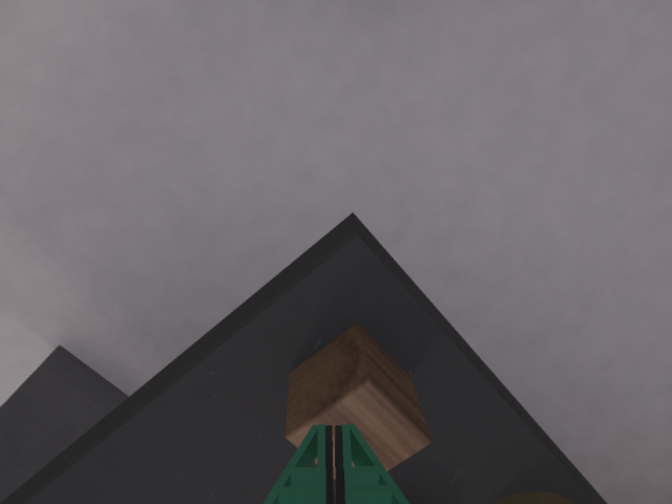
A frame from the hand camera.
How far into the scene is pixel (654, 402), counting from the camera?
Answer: ~116.9 cm.
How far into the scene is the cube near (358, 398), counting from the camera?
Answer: ~17.9 cm.
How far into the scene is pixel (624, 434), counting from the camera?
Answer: ~120.5 cm.
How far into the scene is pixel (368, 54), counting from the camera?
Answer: ~81.4 cm.
